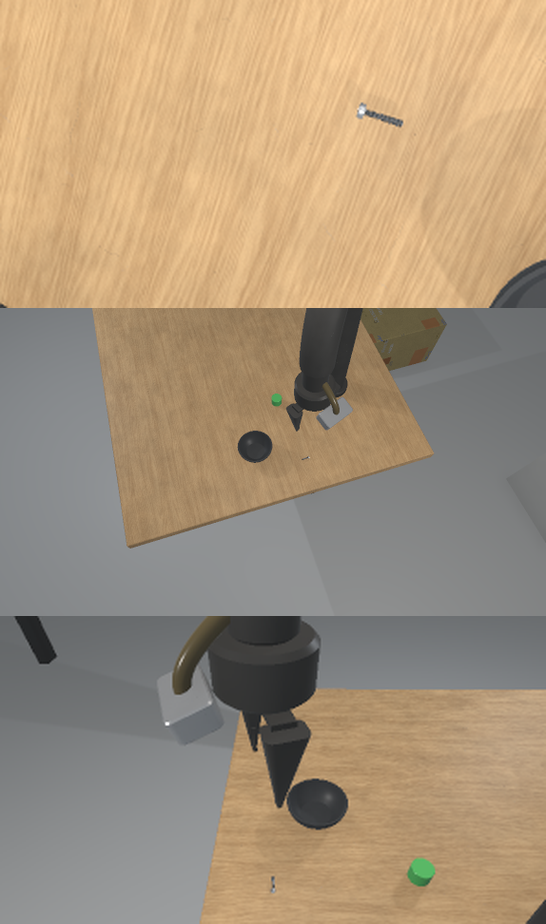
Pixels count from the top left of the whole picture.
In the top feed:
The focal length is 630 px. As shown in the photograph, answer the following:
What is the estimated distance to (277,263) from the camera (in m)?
0.339

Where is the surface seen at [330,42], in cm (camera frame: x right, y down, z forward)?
(2.8, -5.3, 30.7)

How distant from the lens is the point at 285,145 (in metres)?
0.323

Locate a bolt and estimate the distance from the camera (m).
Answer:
[378, 116], 0.306 m

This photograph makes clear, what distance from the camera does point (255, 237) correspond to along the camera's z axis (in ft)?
1.106

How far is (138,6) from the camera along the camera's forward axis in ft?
1.045

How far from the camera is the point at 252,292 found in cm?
34.5

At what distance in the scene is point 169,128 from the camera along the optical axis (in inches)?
13.02

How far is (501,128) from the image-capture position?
0.302m

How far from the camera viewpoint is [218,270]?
34.5 cm
